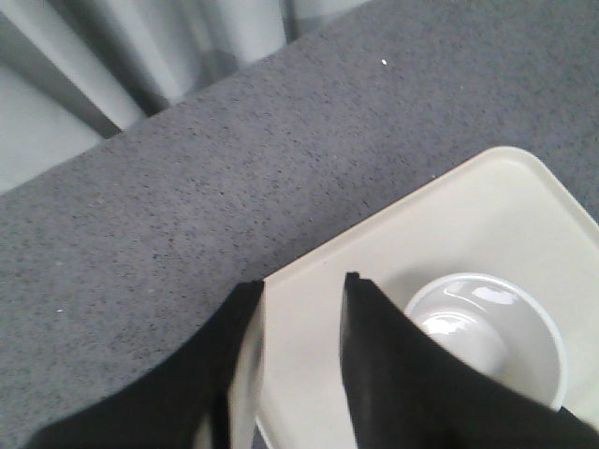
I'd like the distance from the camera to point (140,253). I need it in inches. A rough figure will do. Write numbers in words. sixteen inches
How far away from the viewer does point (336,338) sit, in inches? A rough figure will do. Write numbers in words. fourteen inches
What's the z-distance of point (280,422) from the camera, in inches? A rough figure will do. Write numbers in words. thirteen inches
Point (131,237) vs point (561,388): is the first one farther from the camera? yes
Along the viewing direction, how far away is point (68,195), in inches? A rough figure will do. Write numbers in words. seventeen inches
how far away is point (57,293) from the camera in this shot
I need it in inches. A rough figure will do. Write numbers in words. sixteen inches
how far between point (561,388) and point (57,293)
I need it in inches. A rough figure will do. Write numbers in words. fifteen inches
